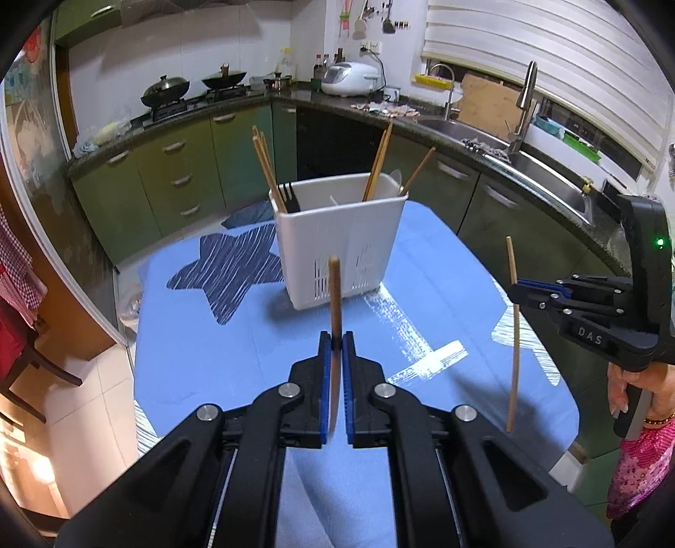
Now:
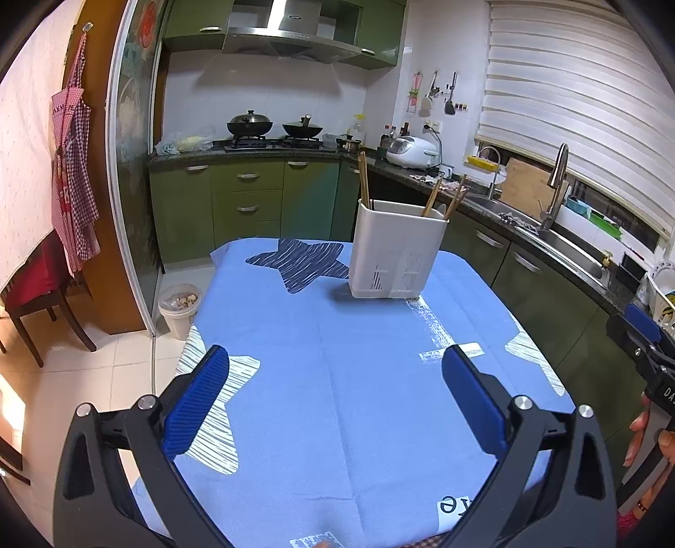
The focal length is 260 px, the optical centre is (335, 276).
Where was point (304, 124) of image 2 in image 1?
[224, 74]
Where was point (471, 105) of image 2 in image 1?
[413, 21]
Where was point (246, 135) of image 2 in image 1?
[163, 103]
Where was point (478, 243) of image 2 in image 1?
[442, 176]
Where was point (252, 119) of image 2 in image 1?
[166, 85]
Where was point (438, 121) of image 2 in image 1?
[377, 41]
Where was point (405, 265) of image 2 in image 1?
[354, 263]
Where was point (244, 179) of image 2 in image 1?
[170, 150]
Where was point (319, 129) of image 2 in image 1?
[243, 74]
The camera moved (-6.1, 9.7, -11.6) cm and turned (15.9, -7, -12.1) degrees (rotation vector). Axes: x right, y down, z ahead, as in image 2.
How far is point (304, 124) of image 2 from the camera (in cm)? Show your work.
Same point in image 1: (224, 74)
Lens distortion: too large to triangulate
Estimated depth ≈ 154.5 cm
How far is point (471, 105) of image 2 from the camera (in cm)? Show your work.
Same point in image 1: (413, 21)
Lens distortion: too large to triangulate
Estimated depth ≈ 123.1 cm
